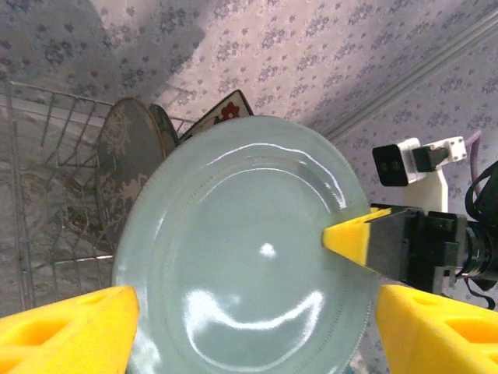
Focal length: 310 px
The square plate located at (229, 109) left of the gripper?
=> yep
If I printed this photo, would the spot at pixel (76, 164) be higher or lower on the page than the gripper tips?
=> higher
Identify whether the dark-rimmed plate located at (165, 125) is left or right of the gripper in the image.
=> left
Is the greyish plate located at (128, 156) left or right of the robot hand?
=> left
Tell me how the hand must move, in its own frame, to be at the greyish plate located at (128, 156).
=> 17.2 cm left; 6.7 cm down; 31.8 cm forward
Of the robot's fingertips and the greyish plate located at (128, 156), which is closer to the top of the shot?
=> the greyish plate located at (128, 156)
